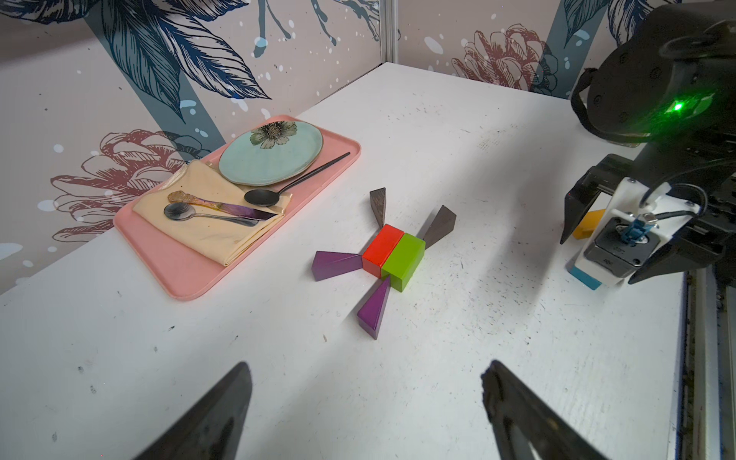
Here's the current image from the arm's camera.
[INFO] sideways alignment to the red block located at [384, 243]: 2.3 cm to the right
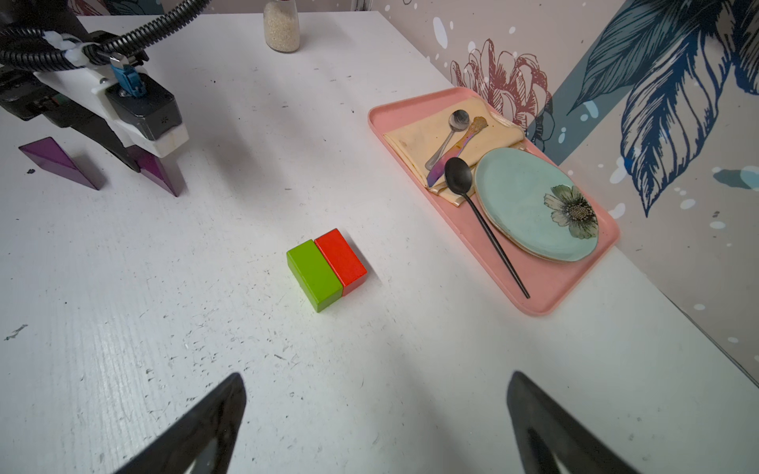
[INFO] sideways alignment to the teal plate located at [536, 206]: 24.1 cm to the right
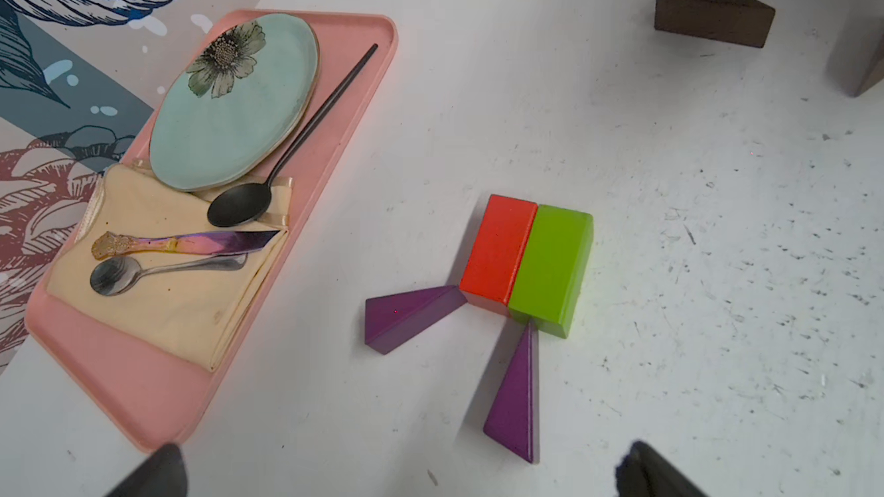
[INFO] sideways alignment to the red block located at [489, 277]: 5.0 cm to the right
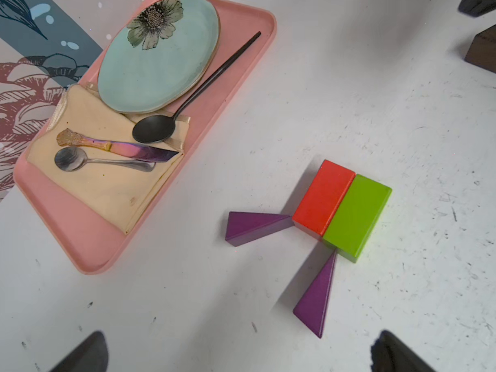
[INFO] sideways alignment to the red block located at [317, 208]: 6.7 cm to the right
